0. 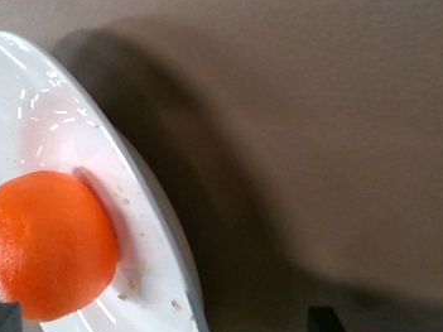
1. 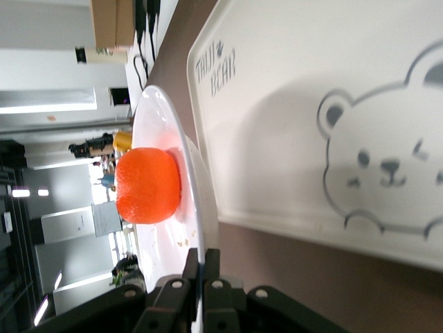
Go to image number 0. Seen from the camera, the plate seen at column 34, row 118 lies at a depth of 23.5 cm.
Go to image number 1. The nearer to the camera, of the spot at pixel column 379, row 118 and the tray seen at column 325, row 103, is the spot at pixel column 379, row 118.
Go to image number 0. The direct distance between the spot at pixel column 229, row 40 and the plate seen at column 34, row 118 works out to 13.2 cm.
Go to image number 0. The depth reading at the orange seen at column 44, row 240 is 21.0 cm.
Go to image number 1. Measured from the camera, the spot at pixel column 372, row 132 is 16.6 cm away.
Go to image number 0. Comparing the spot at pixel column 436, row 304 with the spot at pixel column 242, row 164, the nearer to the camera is the spot at pixel column 436, row 304.
